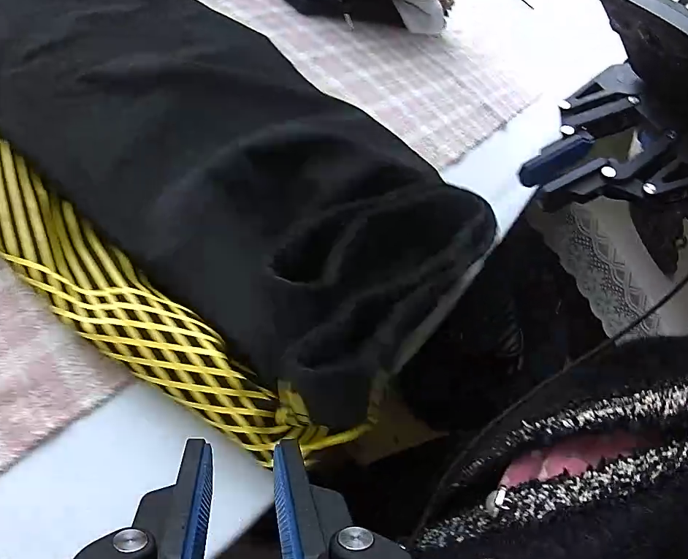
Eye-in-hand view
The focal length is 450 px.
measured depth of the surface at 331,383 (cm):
16.9
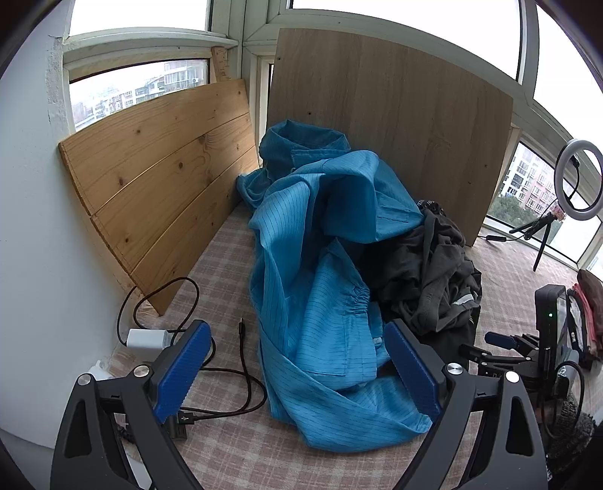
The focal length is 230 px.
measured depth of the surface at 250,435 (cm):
19.7
